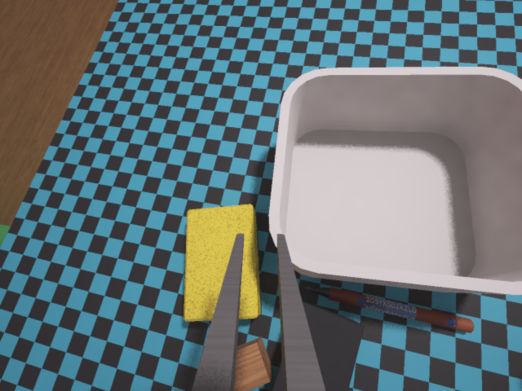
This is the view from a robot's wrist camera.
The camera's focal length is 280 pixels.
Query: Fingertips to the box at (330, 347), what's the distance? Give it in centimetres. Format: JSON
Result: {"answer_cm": 11.1}
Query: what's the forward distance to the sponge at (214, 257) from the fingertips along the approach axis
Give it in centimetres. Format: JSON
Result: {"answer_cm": 5.3}
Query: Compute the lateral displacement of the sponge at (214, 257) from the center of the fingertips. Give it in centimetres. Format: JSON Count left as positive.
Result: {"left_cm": 3.9}
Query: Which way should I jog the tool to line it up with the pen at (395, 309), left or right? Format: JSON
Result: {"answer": "right"}
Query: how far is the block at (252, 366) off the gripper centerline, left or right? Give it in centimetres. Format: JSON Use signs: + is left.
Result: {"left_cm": 0.6}
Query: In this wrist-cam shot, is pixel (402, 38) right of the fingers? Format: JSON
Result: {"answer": true}
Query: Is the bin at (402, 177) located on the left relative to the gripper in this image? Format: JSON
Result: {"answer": false}
